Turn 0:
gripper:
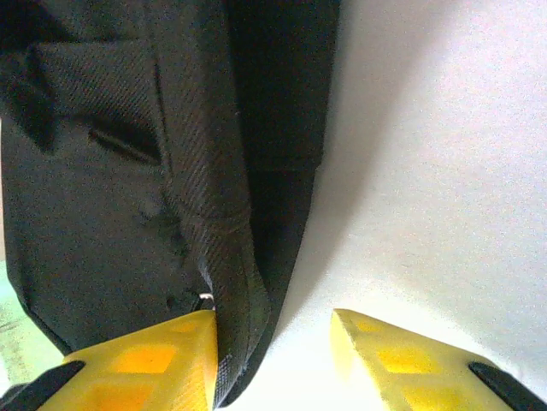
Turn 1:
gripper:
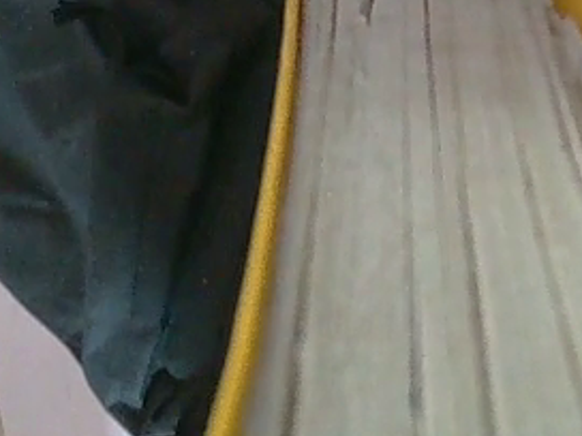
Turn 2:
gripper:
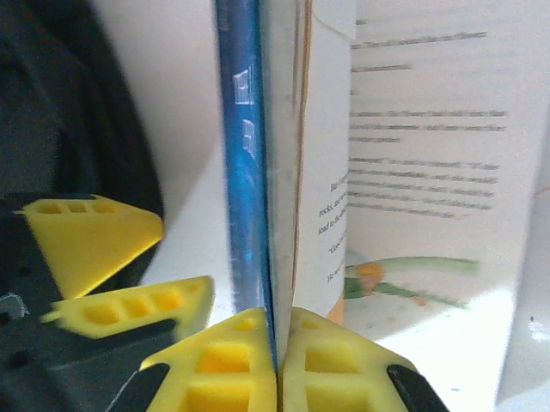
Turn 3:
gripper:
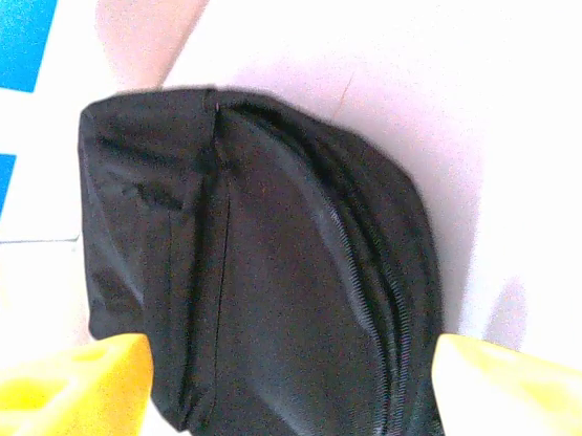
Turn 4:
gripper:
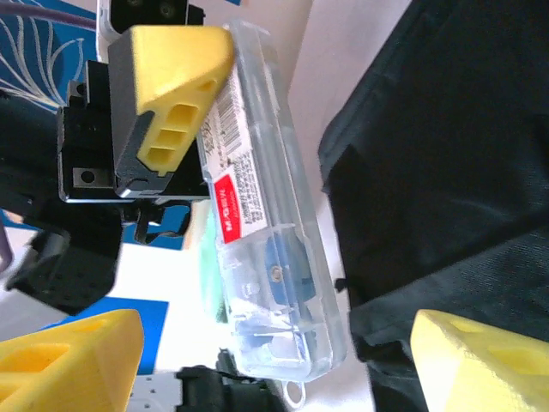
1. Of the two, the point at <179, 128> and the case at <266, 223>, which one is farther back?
The point at <179, 128>.
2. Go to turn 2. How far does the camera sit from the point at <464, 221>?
About 6.2 inches.
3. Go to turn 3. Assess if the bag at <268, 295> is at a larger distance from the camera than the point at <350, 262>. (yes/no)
Yes.
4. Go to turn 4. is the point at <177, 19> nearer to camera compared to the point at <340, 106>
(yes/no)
Yes.
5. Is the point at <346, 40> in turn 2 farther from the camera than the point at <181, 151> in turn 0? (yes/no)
Yes.
